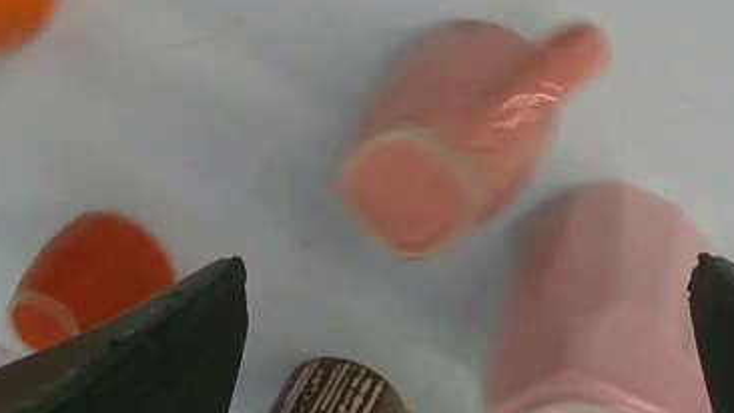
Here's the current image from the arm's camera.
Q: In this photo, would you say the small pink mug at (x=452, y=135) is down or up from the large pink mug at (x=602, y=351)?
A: up
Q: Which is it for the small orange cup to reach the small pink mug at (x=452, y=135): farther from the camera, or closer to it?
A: closer
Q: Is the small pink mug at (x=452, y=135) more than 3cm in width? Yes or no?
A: yes
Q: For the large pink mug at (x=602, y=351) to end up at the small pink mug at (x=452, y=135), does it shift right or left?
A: left
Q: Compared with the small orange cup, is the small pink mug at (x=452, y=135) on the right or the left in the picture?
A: right
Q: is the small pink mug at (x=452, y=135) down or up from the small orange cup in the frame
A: up
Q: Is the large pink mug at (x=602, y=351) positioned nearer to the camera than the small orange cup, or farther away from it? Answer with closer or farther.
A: closer
